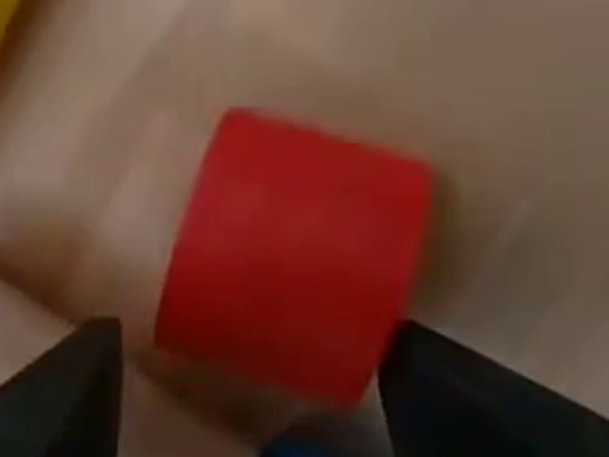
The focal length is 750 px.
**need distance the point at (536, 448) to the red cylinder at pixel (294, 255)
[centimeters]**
approx 3.5 cm

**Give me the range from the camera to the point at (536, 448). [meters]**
0.072 m.

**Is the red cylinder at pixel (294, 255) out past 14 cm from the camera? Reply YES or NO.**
NO

